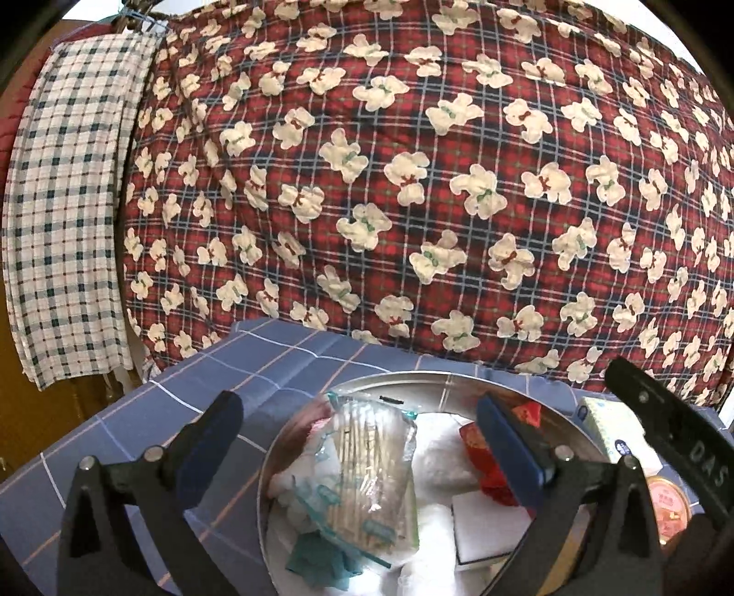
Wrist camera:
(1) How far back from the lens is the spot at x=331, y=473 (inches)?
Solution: 5.3 in
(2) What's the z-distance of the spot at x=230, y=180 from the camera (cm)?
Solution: 42.3 cm
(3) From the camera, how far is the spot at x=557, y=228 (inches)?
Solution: 11.7 in
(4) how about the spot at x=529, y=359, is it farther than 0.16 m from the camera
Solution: yes
